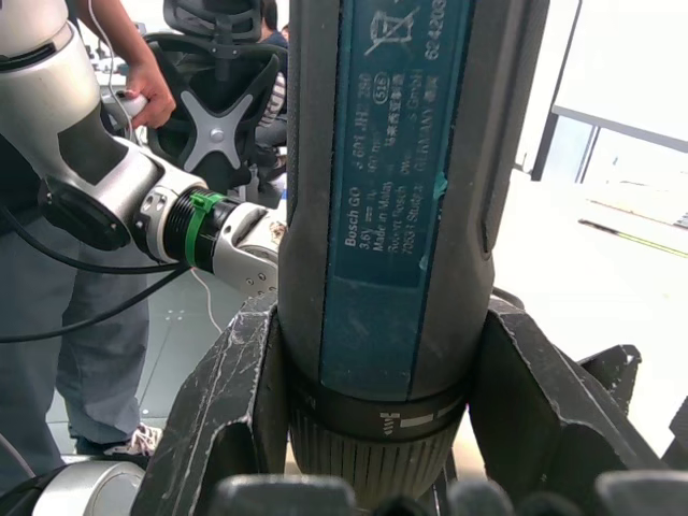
- is the camera less than 2 centimeters away from the electric screwdriver at pixel (392, 194)
A) No B) Yes
- A
- I'd like the distance from the camera to point (597, 234).
A) 55 centimeters B) 116 centimeters C) 12 centimeters D) 26 centimeters
- A
- what is distance of point (562, 353) to the camera
A) 27 centimeters B) 13 centimeters C) 55 centimeters D) 7 centimeters
- D
